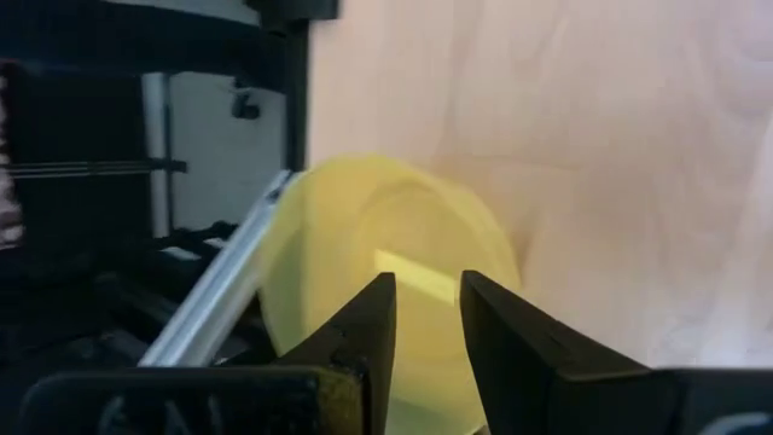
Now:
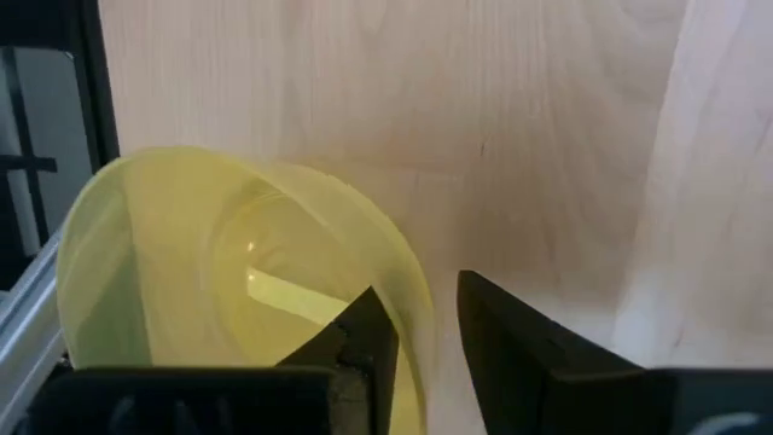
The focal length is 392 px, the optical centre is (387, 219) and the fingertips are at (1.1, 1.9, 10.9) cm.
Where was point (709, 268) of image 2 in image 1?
out of view
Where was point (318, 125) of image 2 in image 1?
[469, 127]
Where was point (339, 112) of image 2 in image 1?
[489, 119]
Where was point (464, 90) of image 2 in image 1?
[598, 98]
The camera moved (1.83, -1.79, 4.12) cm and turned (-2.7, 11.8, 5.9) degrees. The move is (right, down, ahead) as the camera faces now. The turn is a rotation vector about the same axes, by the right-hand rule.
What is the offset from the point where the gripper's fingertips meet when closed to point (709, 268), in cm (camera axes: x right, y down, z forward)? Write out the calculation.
In image 1: out of view, so can't triangulate
Estimated depth ~ 9.2 cm
Right of the camera = (x - centre x) * depth / focal length = (709 - 387) * 9.2 / 392 = 7.6 cm
Down from the camera = (y - centre y) * depth / focal length = (268 - 219) * 9.2 / 392 = 1.1 cm
Offset = (right, down, depth) - fingertips = (7.6, 1.1, 9.2) - (1.1, 1.9, 10.9) = (6.5, -0.8, -1.7) cm
Between the fingers? no
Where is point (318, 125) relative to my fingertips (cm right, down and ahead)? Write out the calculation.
In image 1: (469, 127)
Lens distortion: small
Without the rotation = (469, 127) rotated by (2.7, -11.8, -5.9) degrees = (377, 105)
Shift in x = 377 - 318 = 59 px
Pixels from centre = 377 - 387 = -10 px
Depth = (focal length * move right - pixels from centre * move ahead) / shift = (392 * 1.83 - (-10) * 4.12) / 59 = (717.36 - (-41.2)) / 59 = 758.56 / 59 = 12.9 cm
Right of the camera = (x - centre x) * depth / focal length = (318 - 387) * 12.9 / 392 = -2.3 cm
Down from the camera = (y - centre y) * depth / focal length = (125 - 219) * 12.9 / 392 = -3.1 cm
Offset = (right, down, depth) - fingertips = (-2.3, -3.1, 12.9) - (1.1, 1.9, 10.9) = (-3.4, -5.0, 2.0) cm
Between the fingers? no
